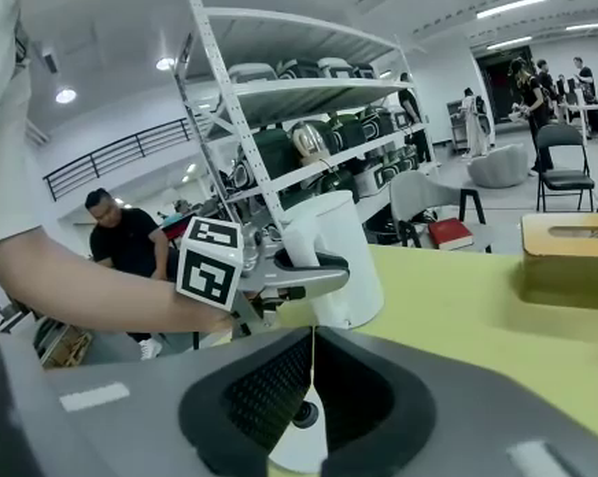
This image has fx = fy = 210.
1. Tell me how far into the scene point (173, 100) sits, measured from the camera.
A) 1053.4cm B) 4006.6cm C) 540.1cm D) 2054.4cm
C
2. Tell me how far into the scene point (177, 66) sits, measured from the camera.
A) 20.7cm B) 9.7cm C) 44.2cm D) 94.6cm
D
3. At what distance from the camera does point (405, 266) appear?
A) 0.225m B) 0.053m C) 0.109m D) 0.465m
D
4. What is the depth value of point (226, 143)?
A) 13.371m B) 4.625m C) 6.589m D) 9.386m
C
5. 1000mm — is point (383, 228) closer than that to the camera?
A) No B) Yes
A
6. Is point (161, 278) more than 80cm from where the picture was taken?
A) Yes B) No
A
